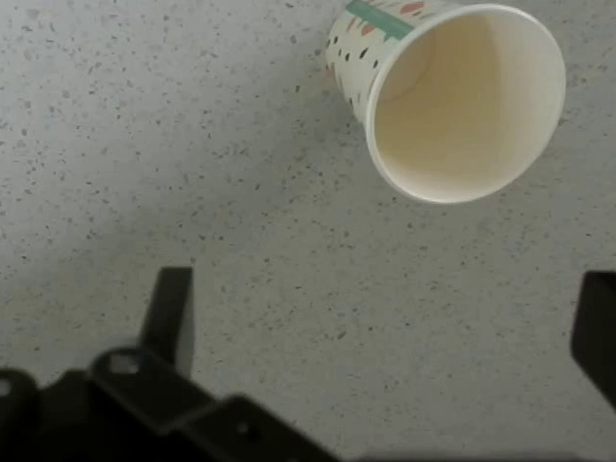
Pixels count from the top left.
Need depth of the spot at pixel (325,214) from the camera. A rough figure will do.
44cm.
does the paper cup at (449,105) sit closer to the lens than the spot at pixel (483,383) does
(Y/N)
Y.
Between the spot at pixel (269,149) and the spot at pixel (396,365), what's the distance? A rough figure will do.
20cm.
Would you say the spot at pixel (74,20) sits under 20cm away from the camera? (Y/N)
N.
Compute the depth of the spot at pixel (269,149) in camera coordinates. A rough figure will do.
41cm.
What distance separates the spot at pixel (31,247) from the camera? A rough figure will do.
40cm.
